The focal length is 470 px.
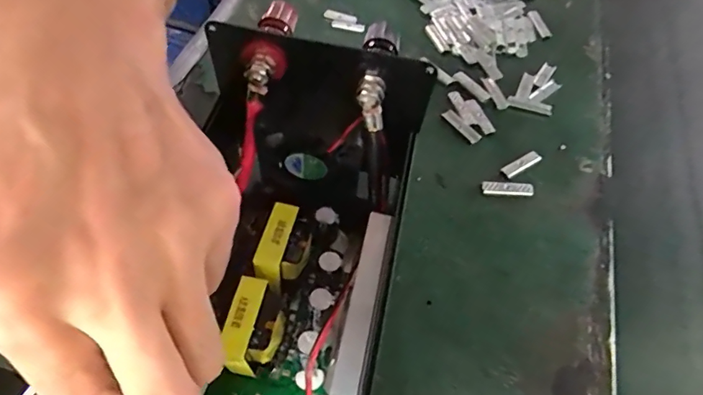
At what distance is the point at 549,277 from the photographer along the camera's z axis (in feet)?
0.834

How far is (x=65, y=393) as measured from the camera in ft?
0.440

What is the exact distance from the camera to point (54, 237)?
0.120 m

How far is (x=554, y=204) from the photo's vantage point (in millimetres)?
283

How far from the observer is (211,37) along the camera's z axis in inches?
7.83

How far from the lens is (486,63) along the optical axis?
346 millimetres

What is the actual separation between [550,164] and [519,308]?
4.15 inches

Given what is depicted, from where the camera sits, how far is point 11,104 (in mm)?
136

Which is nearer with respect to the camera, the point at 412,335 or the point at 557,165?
the point at 412,335

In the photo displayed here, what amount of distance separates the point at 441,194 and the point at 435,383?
10.9cm

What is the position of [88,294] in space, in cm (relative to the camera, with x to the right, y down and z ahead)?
(-6.8, 2.5, 12.2)

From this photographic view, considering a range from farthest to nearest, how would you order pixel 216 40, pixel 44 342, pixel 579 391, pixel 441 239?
1. pixel 441 239
2. pixel 579 391
3. pixel 216 40
4. pixel 44 342

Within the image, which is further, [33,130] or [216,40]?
[216,40]

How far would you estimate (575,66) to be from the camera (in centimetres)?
35.8

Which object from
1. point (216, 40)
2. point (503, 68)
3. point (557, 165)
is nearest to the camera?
point (216, 40)

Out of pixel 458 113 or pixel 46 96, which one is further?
pixel 458 113

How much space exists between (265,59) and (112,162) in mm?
84

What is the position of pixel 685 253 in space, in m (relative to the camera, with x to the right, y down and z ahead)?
(0.518, 0.086, 0.732)

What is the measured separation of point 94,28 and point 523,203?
0.234 m

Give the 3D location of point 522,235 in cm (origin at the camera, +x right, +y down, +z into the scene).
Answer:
(9.7, 2.2, 26.9)

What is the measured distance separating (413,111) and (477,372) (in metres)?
0.127

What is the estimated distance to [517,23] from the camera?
0.371m
